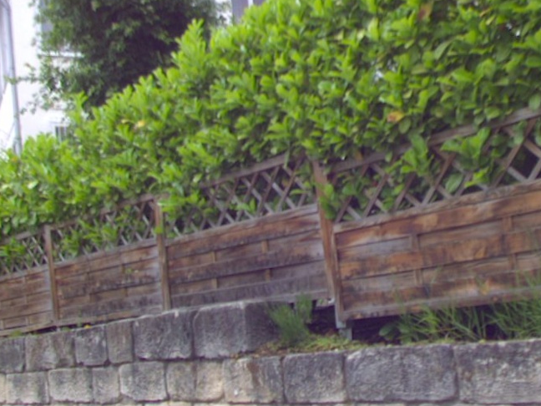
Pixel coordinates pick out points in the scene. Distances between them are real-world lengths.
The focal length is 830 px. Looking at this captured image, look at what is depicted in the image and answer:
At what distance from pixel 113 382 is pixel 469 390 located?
3079 millimetres

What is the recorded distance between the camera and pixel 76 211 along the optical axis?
714 cm

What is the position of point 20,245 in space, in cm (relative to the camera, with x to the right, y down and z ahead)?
(-233, 40, 799)

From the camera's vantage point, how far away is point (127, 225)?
21.9 feet

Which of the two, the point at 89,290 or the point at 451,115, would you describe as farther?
the point at 89,290

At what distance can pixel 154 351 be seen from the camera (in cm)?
539

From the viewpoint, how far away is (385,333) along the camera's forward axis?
468 centimetres

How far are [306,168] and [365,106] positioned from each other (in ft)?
2.16

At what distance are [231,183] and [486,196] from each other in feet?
6.63

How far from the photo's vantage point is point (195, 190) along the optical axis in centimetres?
586

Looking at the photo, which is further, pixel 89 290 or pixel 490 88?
pixel 89 290

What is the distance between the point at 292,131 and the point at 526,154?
4.94 feet

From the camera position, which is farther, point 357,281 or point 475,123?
point 357,281

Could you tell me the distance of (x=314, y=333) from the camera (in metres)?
4.85

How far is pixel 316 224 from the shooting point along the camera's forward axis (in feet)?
16.0

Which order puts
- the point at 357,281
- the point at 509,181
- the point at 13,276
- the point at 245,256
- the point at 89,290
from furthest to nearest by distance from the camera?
the point at 13,276 > the point at 89,290 > the point at 245,256 > the point at 357,281 > the point at 509,181

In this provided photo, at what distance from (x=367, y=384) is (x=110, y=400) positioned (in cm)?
255

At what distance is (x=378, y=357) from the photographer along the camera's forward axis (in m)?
3.84

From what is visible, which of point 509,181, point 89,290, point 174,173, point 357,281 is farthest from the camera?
point 89,290

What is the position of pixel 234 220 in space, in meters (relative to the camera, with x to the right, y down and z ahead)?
(-0.23, 0.12, 5.48)

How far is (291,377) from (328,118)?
1.44 m

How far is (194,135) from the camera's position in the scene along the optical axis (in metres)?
5.86

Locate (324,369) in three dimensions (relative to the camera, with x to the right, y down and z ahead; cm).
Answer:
(27, 81, 410)
